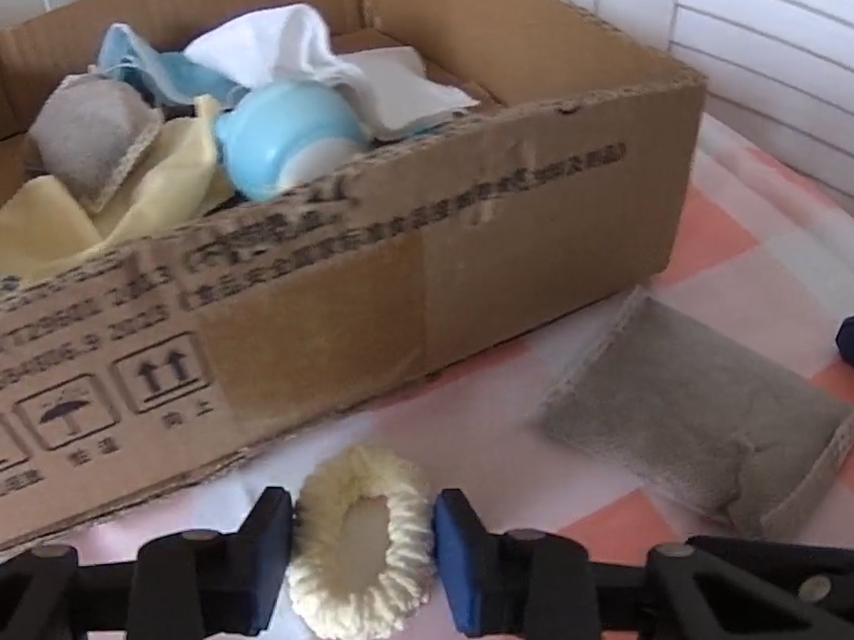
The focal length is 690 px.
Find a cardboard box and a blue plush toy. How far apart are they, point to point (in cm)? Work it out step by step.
Cardboard box: pixel (419, 277), depth ~ 16.4 cm
Blue plush toy: pixel (291, 139), depth ~ 20.1 cm
Offset across the image ~ 5.8 cm
Depth offset = 20.1 - 16.4 = 3.7 cm
Straight-line distance = sqrt(offset across the image**2 + depth offset**2) = sqrt(5.8**2 + 3.7**2) = 6.9 cm
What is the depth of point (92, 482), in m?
0.162
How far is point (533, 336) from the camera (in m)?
0.208
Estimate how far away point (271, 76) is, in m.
0.233
